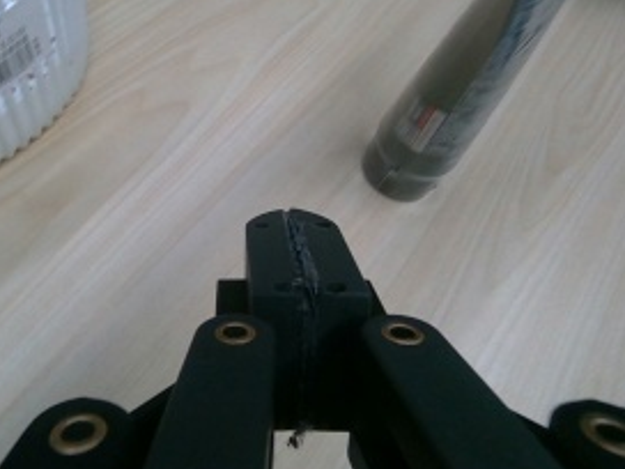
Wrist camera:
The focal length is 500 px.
Of the surface at (125, 336) and the surface at (212, 125), the one farther from the camera is the surface at (212, 125).
The surface at (442, 134) lies at roughly 20.8 centimetres from the camera.
As the crow flies, the surface at (442, 134) to the tube at pixel (460, 70) is 2.8 centimetres.
The tube at pixel (460, 70) appears at a camera distance of 18.9 centimetres.
The picture puts the surface at (67, 297) at a depth of 18.6 centimetres.
In camera coordinates, the surface at (21, 136) has a depth of 19.6 centimetres.
